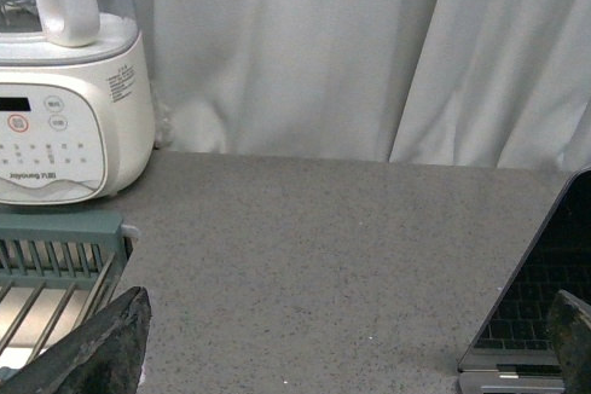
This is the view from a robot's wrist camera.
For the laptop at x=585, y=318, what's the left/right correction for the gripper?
0.041 meters right to line up with the laptop at x=585, y=318.
